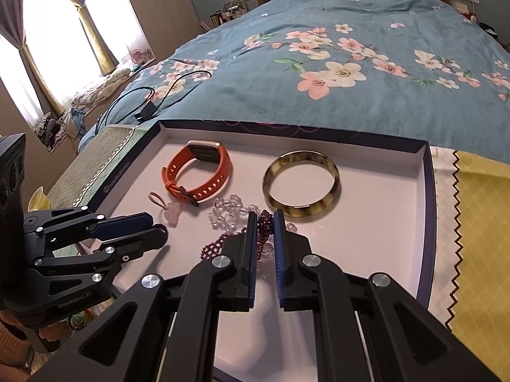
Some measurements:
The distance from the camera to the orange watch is 21.1 centimetres.
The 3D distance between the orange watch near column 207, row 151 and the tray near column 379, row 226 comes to 16.2 centimetres.
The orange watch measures 6.4 centimetres across.
